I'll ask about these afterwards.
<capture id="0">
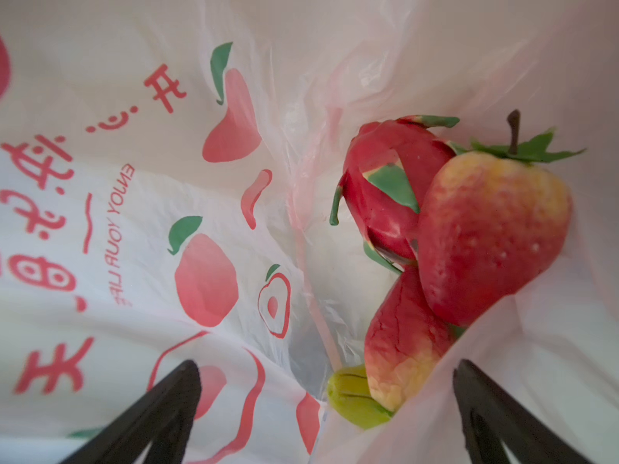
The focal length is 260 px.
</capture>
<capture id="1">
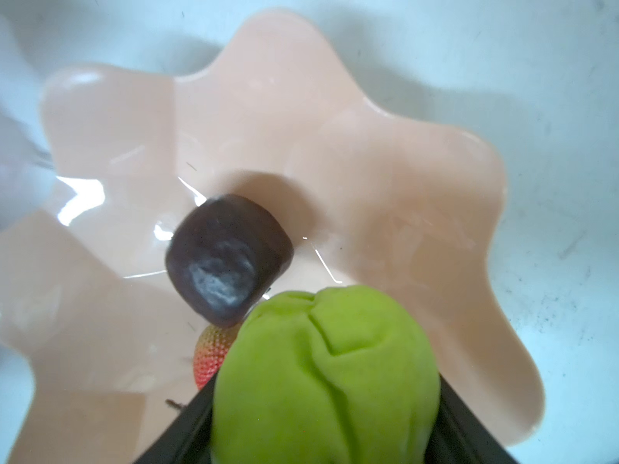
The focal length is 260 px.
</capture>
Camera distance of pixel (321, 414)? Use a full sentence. The depth of pixel (321, 414) is 6.2 cm.
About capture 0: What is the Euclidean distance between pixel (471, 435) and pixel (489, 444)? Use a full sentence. distance from pixel (471, 435) to pixel (489, 444) is roughly 0.7 cm
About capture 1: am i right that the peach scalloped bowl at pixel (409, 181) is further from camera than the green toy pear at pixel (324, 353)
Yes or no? Yes.
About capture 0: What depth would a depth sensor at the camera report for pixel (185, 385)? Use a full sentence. Pixel (185, 385) is at a depth of 9.0 cm.
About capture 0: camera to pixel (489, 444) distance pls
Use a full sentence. The distance between the lens and pixel (489, 444) is 7.7 cm.
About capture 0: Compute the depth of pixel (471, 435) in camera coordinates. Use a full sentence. Pixel (471, 435) is at a depth of 8.4 cm.
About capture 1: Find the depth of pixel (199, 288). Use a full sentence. The image puts pixel (199, 288) at a depth of 12.4 cm.
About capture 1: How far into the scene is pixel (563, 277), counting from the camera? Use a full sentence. Along the camera's viewing axis, pixel (563, 277) is 15.9 cm out.
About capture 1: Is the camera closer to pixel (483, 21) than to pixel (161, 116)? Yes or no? No.
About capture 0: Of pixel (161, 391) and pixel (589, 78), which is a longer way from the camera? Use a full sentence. Of the pair pixel (161, 391) and pixel (589, 78), the one farther out is pixel (589, 78).
